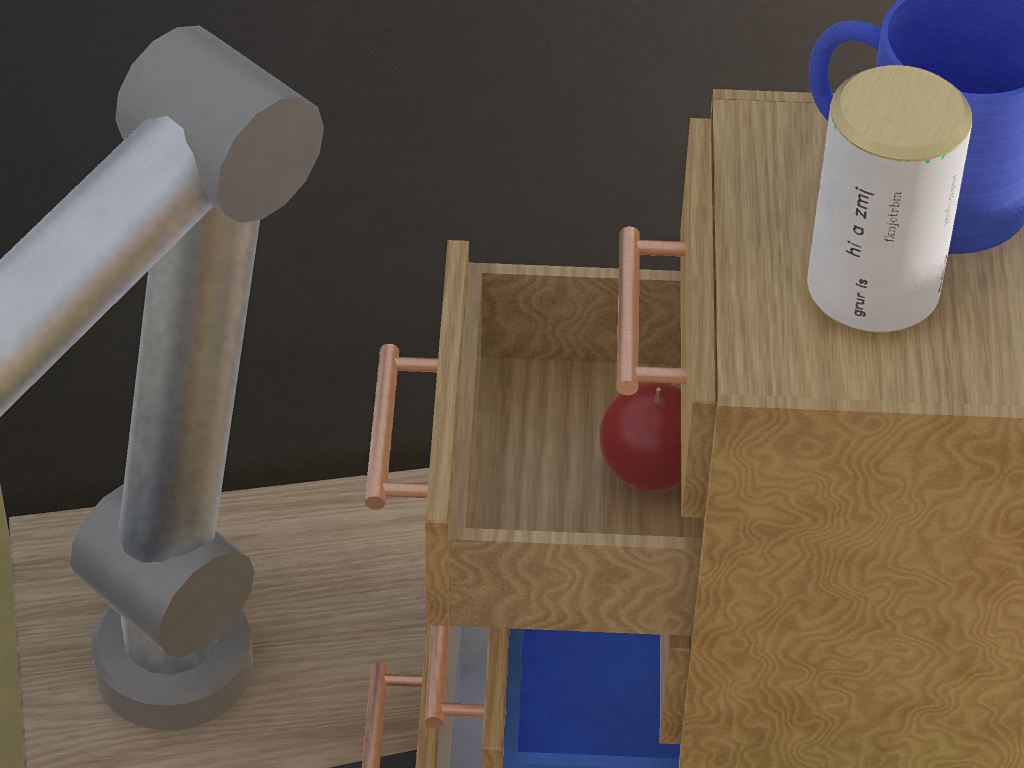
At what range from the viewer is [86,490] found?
6.698 ft

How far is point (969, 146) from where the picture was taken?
1.331m

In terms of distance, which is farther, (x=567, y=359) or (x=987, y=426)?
(x=567, y=359)

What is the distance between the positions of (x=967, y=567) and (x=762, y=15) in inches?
21.58

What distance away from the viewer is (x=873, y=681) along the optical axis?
4.796ft

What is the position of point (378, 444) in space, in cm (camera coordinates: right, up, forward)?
(-7.2, -3.3, 148.4)

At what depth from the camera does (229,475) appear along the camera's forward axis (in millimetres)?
2057

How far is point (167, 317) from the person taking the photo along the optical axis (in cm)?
158.5

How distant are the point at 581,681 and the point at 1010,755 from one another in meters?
0.290

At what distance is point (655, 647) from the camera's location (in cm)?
169.8

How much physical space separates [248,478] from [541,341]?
53.4cm

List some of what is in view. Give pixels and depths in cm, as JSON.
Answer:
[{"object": "can", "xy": [887, 197], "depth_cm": 127.4}]

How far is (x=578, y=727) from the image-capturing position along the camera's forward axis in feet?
5.430

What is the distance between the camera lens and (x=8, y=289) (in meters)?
1.462

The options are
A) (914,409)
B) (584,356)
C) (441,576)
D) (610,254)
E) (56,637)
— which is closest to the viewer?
(914,409)

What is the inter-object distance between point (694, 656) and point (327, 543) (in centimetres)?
49.5

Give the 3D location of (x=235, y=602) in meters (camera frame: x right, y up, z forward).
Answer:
(-0.176, -0.139, 1.741)

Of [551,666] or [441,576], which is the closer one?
[441,576]
